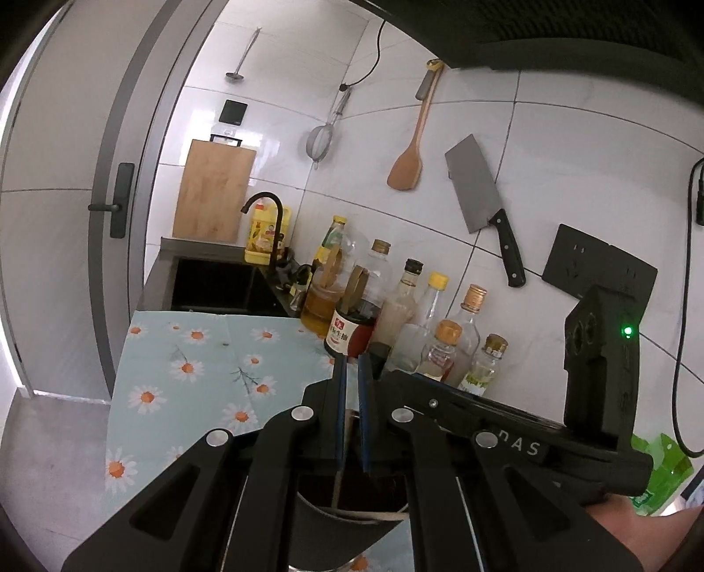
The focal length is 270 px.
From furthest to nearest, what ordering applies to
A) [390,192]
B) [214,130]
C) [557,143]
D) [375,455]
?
[214,130] → [390,192] → [557,143] → [375,455]

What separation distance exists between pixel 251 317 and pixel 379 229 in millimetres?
372

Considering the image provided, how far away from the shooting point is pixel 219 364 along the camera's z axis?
1.386 feet

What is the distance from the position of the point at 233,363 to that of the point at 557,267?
54.4 centimetres

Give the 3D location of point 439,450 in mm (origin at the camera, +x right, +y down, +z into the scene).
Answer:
(23, 43, 63)

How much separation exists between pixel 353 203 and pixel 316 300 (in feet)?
1.000

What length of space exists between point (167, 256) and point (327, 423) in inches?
37.94

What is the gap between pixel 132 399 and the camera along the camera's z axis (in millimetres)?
268

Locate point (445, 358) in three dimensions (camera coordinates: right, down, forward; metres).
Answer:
(0.133, 0.092, 0.369)

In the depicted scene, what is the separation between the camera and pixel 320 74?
819 millimetres

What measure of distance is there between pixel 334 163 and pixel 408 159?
15.00 inches

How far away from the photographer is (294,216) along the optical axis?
105.8cm

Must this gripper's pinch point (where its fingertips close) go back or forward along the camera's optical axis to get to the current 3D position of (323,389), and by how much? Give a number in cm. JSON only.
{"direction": "back", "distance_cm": 3.3}

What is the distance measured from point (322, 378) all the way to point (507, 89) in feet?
2.192

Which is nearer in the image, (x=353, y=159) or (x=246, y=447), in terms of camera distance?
(x=246, y=447)

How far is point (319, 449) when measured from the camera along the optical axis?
0.070 meters

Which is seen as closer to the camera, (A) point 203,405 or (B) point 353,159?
(A) point 203,405

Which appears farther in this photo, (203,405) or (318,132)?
(318,132)

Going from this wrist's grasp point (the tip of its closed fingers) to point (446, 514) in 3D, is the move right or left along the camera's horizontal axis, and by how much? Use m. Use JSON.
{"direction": "right", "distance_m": 0.021}

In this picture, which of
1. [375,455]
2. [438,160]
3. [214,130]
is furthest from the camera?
[214,130]

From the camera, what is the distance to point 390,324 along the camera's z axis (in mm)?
500

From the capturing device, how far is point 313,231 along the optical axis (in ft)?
3.054

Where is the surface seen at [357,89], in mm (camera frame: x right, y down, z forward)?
(13, -737, 780)

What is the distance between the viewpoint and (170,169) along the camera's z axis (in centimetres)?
72.6

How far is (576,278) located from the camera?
28.1 cm

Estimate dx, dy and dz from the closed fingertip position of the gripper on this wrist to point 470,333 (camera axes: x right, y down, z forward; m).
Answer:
(0.177, 0.024, 0.252)

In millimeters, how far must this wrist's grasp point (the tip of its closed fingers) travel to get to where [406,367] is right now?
356
